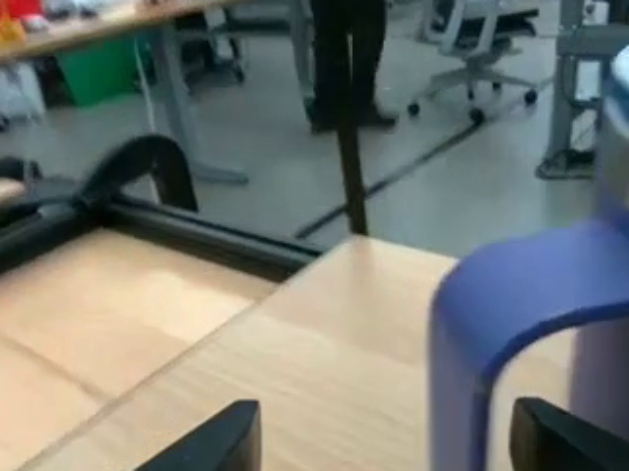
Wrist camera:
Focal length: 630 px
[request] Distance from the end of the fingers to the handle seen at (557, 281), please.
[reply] 0.038 m
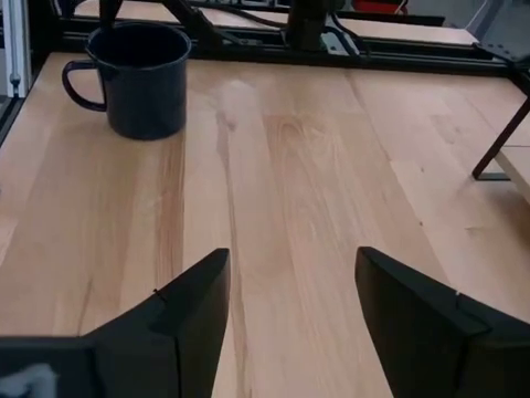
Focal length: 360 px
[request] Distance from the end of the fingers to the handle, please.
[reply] 0.350 m
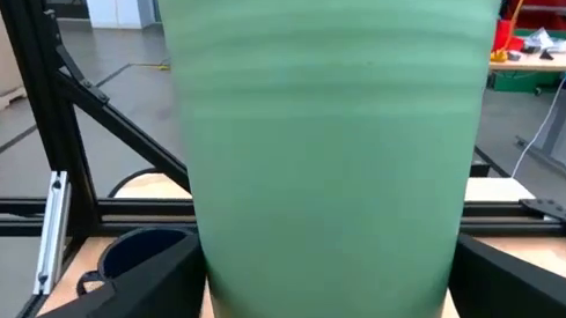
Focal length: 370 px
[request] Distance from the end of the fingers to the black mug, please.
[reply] 0.344 m
